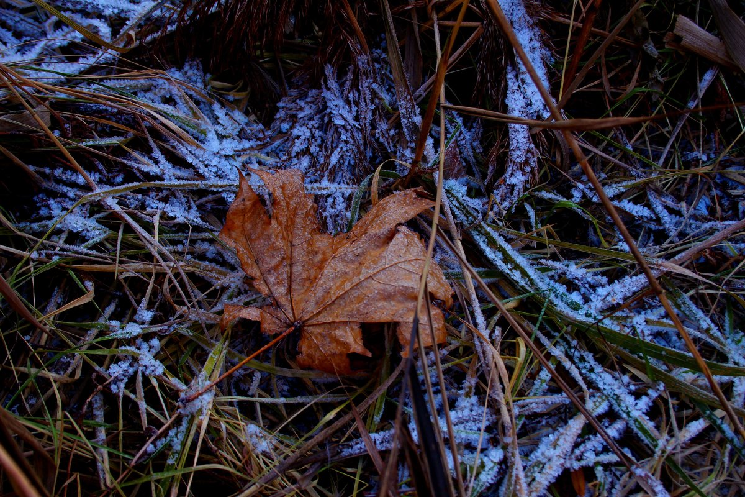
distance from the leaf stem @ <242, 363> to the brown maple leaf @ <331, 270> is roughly six centimetres
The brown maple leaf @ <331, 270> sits twenty-four centimetres from the camera.
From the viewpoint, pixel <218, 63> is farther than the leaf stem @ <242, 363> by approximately seven centimetres.
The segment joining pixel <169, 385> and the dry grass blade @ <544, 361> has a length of eighteen centimetres.
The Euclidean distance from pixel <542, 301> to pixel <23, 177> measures thirty centimetres.
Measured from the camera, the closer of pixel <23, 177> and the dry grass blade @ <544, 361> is the dry grass blade @ <544, 361>.
